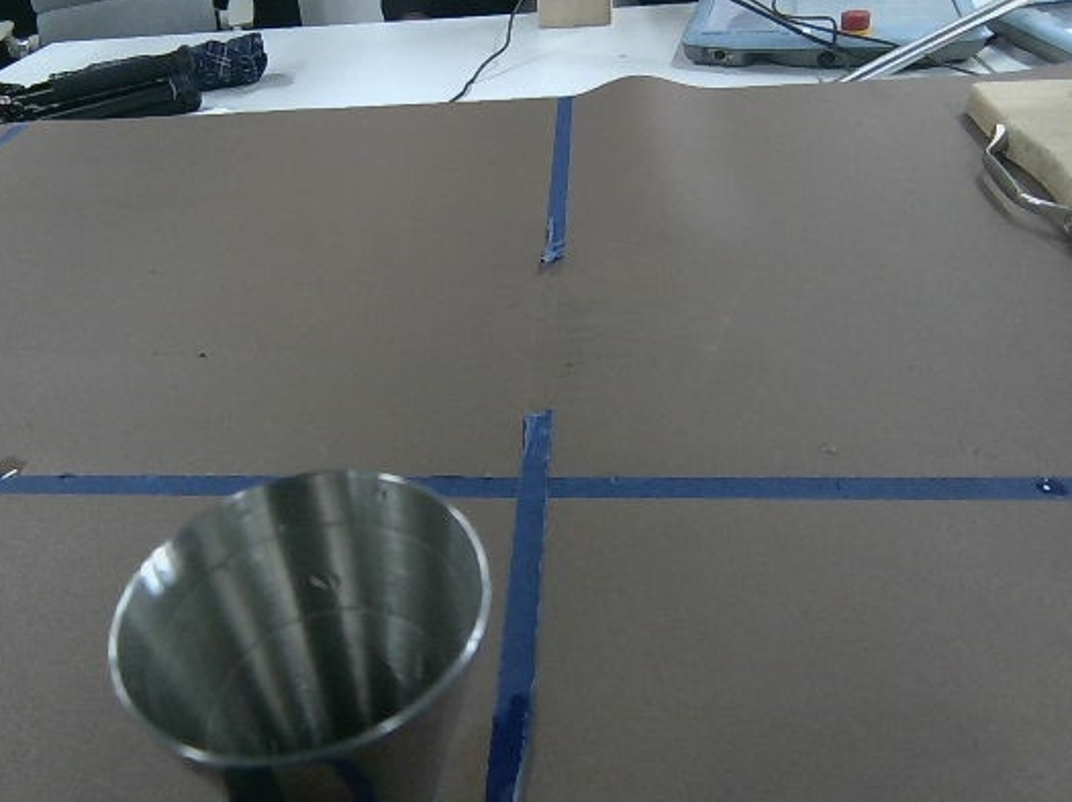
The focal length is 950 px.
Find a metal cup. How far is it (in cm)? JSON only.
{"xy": [297, 637], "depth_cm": 14.7}
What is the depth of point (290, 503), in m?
0.141
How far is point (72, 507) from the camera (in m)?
0.322
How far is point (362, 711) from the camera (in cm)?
15.1
